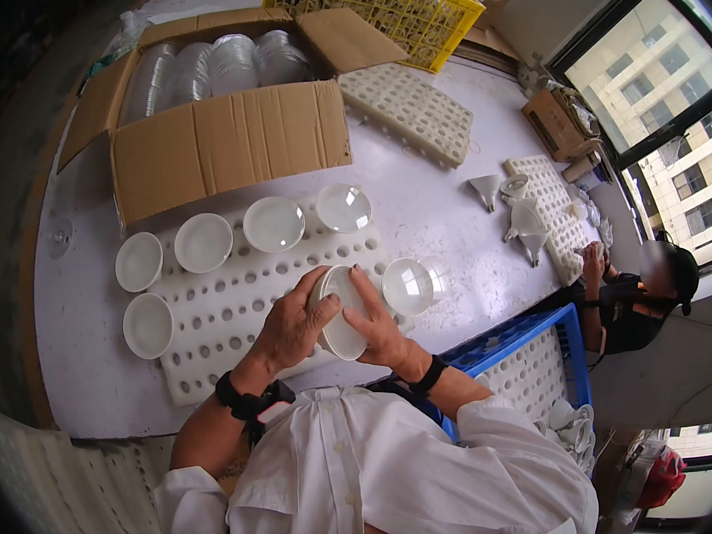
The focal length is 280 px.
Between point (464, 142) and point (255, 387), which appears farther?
point (464, 142)

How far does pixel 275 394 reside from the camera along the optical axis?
0.993ft

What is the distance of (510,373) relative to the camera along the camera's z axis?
66.3 centimetres

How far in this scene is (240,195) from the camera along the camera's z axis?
622mm

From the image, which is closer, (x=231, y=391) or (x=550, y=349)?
(x=231, y=391)

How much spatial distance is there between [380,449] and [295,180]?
0.611 metres

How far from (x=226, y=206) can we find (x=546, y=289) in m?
1.040

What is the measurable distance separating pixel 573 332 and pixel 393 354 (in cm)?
77.4

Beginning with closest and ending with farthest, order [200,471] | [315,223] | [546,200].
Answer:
[200,471] → [315,223] → [546,200]

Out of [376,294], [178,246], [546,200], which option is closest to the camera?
[376,294]

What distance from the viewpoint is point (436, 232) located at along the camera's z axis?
75.2cm

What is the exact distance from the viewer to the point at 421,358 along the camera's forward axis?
39.4 centimetres

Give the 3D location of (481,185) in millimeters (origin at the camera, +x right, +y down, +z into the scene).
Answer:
(414, -269, 827)

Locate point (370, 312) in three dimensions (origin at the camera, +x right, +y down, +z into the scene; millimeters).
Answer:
(18, 58, 355)

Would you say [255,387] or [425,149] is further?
[425,149]

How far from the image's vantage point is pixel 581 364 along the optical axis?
0.690m

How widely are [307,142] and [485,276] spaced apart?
1.977 ft

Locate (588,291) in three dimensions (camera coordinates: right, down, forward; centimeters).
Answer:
(80.0, 8.7, 71.2)

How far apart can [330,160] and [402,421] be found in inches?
18.97

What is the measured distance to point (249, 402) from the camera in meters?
0.269

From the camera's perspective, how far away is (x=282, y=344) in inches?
10.56

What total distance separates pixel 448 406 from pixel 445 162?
724 millimetres

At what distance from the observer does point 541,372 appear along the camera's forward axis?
2.278 feet
